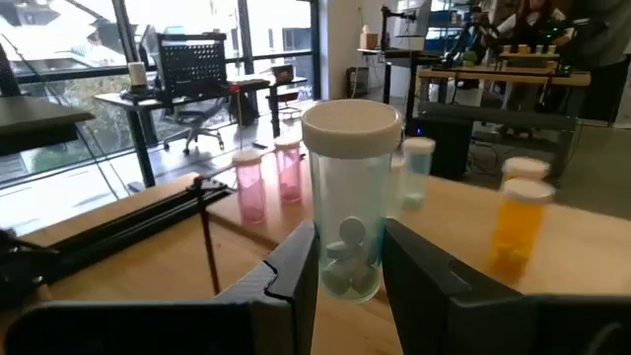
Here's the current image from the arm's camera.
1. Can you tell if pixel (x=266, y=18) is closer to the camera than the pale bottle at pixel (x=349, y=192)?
Nope
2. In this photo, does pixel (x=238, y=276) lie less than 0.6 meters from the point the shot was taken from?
Yep
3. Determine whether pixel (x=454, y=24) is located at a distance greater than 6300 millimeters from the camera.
Nope
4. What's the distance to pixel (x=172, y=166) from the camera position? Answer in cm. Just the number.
305.1
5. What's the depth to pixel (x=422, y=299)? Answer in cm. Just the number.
7.1
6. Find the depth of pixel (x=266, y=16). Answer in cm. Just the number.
443.4
